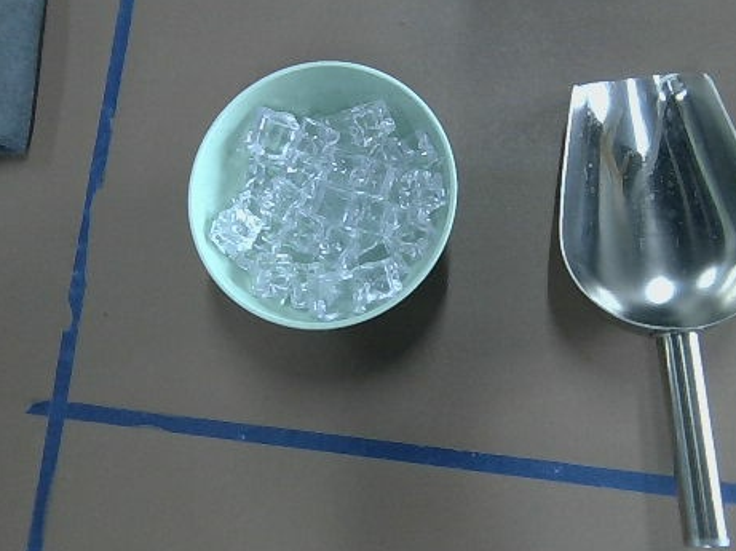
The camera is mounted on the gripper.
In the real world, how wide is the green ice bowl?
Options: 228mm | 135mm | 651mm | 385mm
135mm
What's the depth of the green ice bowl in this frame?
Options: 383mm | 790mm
383mm
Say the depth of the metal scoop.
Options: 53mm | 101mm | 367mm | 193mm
367mm
